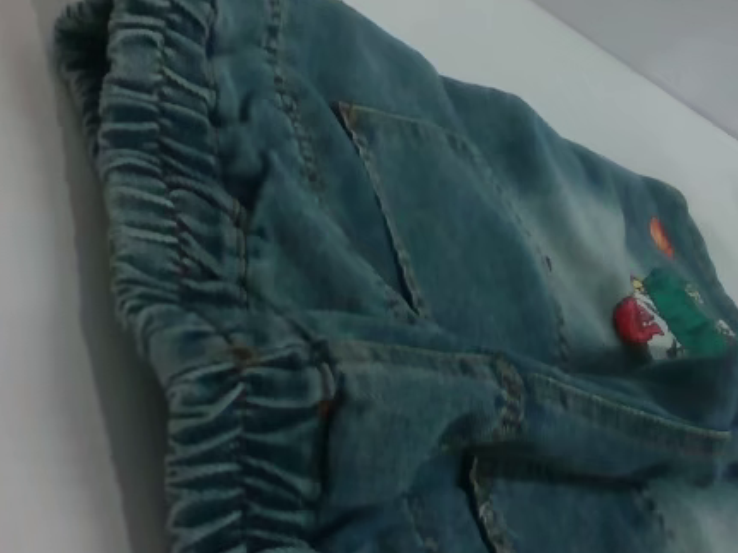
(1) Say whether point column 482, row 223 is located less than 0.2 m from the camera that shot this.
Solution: no
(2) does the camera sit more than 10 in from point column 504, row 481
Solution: yes
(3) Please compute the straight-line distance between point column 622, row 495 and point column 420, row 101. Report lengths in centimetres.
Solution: 18.9 cm
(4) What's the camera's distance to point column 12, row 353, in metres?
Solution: 0.267 m
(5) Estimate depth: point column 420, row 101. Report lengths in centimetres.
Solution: 47.1 cm
